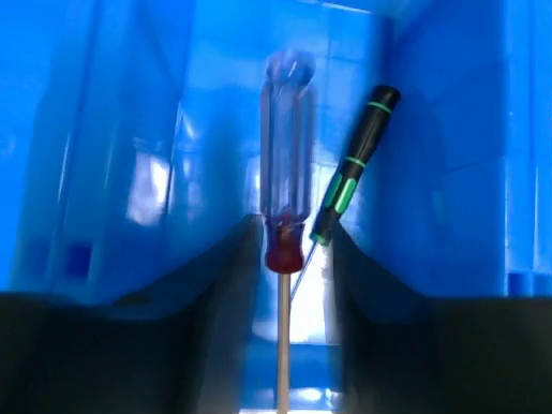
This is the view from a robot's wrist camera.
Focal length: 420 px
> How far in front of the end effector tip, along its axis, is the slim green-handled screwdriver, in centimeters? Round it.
The slim green-handled screwdriver is 9 cm ahead.
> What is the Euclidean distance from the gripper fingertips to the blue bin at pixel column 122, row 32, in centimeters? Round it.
Approximately 8 cm.
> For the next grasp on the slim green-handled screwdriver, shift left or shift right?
It's right for the slim green-handled screwdriver.
